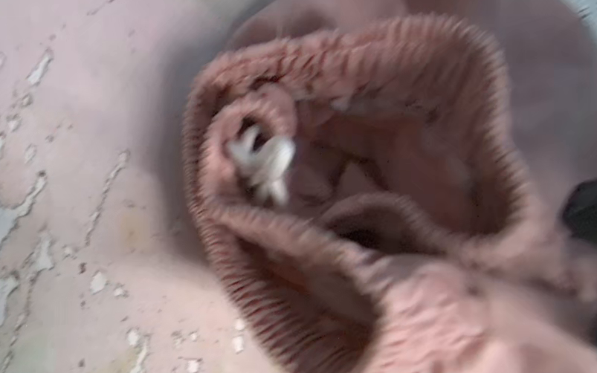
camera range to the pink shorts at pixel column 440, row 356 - 6.5 in
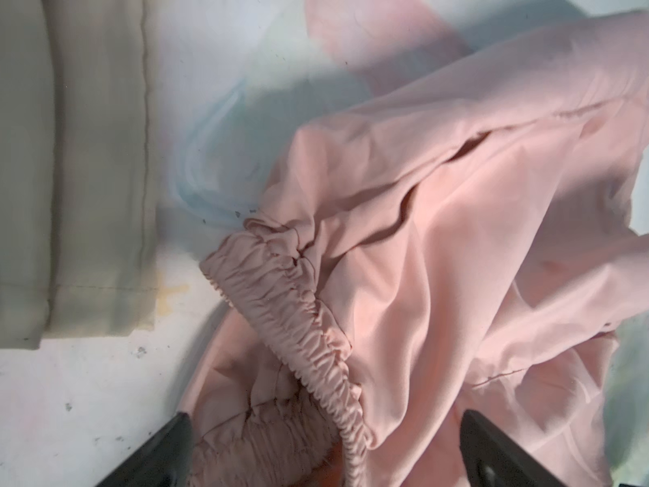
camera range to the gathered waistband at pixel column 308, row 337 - 4.6 in
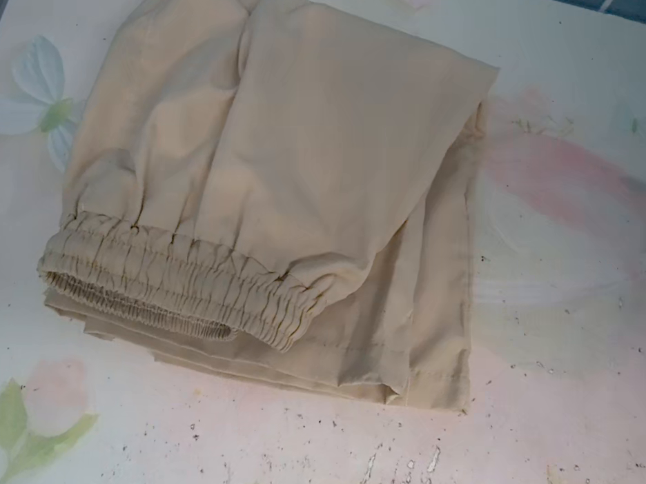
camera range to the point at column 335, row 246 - 12.6 in
